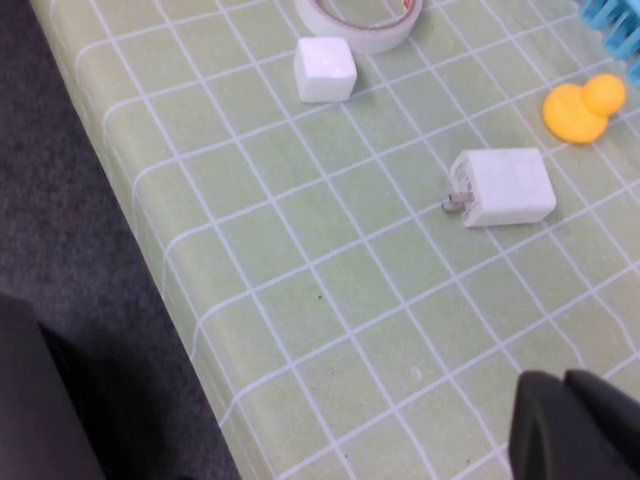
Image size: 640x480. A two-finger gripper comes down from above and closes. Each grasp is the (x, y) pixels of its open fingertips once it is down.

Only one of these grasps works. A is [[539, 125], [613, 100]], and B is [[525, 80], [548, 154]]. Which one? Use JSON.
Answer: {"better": "A", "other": "misses"}

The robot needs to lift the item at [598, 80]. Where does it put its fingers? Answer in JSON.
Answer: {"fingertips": [[558, 77], [590, 149]]}

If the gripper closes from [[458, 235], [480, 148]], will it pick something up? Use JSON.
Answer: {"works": true}

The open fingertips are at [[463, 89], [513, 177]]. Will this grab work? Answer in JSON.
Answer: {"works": false, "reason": "finger_hits_object"}

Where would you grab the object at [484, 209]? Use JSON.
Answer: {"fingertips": [[454, 148], [512, 241]]}

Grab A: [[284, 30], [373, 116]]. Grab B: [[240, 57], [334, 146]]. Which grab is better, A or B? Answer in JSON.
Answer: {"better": "A", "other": "slips"}

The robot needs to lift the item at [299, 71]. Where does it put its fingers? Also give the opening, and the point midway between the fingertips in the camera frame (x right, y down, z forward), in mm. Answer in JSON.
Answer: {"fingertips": [[279, 80], [361, 74]], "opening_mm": 57, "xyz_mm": [6, -113, 402]}

